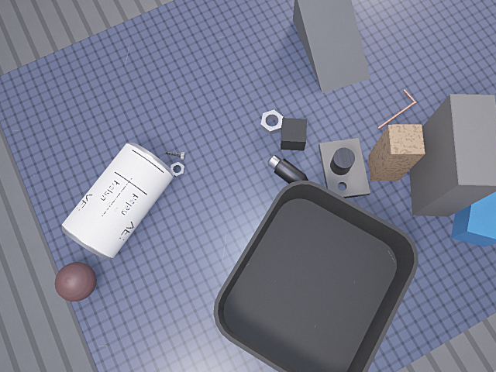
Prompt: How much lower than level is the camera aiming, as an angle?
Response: 74 deg

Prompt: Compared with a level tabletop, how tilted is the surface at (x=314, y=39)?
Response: 25 deg

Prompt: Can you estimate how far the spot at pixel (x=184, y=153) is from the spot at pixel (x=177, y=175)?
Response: 28 mm

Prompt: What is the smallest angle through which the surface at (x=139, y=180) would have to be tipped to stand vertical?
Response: 60 deg

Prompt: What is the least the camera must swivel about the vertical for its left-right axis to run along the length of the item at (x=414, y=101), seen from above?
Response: 35 deg

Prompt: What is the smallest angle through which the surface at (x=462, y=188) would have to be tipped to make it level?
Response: 89 deg

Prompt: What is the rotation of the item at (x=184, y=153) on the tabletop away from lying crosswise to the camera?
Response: 12 deg

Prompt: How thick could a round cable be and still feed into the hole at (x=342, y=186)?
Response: 11 mm

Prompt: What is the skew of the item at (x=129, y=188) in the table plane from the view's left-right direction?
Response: 56 deg

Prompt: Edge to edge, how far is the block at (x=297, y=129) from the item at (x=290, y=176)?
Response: 13 mm

